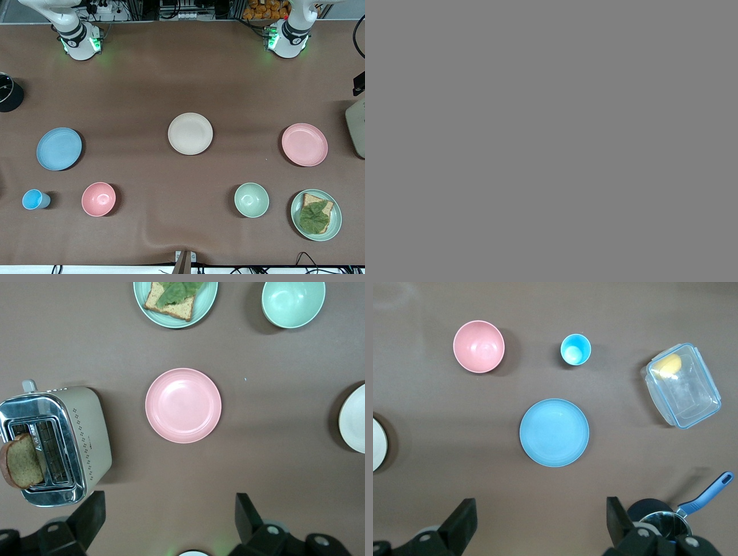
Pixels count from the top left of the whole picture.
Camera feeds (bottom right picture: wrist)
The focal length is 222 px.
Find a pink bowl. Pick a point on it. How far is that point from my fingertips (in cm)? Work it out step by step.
Where the fingertips would meet: pixel (542, 500), depth ~ 16.4 cm
Pink bowl: pixel (478, 346), depth ~ 61.9 cm
Forward = object depth - fingertip depth = 61.9 - 16.4 = 45.5 cm
Right of the fingertips ~ -20.9 cm
Down from the fingertips ~ -26.7 cm
Total distance = sqrt(forward**2 + right**2 + down**2) = sqrt(45.5**2 + (-20.9)**2 + (-26.7)**2) = 56.7 cm
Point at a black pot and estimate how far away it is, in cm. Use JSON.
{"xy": [661, 522], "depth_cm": 63.0}
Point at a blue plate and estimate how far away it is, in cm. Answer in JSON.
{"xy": [554, 433], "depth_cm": 65.3}
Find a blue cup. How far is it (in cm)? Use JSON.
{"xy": [575, 350], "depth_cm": 62.4}
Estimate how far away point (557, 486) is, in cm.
67.7
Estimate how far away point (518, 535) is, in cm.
69.3
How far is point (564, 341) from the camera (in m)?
0.568
